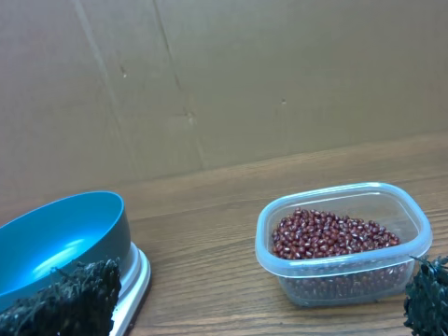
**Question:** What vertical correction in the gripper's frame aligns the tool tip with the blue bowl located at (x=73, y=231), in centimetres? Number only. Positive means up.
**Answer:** -16.8

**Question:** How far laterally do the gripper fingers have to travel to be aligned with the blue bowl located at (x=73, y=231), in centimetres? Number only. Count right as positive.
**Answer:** -25.7

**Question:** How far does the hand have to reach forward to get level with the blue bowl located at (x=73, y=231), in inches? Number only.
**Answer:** 9.7

